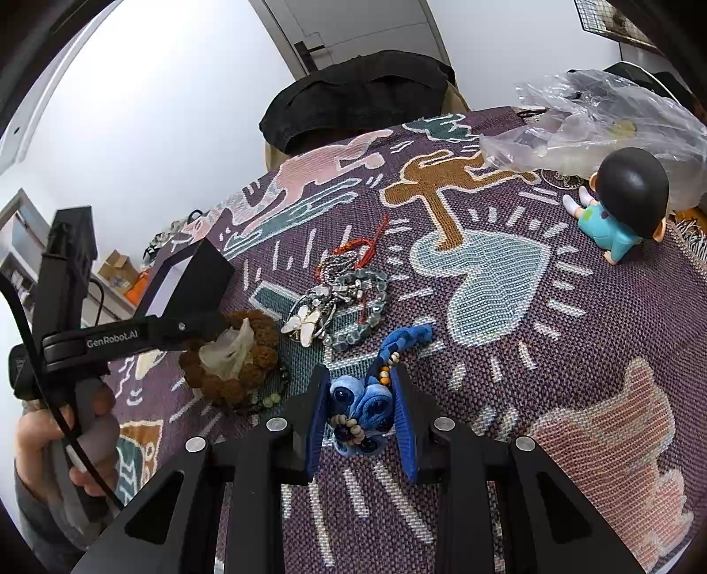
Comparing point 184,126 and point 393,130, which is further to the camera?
point 184,126

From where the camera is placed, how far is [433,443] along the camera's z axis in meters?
0.072

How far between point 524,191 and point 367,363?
219 millimetres

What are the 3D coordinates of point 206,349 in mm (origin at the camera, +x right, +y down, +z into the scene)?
(-115, 35, 183)

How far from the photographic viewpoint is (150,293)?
11.22 inches

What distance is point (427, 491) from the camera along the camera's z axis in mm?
114

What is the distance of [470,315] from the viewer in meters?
0.167

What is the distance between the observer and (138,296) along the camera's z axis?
6.596 ft

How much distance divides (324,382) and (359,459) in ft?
0.213

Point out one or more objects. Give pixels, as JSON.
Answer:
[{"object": "small figurine", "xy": [619, 208]}, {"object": "grey-green bead bracelet", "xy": [376, 305]}, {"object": "crumpled clear plastic bag", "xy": [597, 119]}, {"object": "red cord bracelet", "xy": [363, 252]}, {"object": "blue knotted cord bracelet", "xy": [367, 406]}]

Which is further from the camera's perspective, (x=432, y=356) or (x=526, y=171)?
(x=526, y=171)

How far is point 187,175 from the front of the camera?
144.2 cm

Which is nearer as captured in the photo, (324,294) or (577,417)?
(577,417)

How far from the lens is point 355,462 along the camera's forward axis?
13.7cm

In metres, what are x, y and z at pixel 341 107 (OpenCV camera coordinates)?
(-0.038, -0.460, 0.516)

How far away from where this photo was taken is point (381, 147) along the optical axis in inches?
14.86

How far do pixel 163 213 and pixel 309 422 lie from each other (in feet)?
7.319

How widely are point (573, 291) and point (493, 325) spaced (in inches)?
2.63
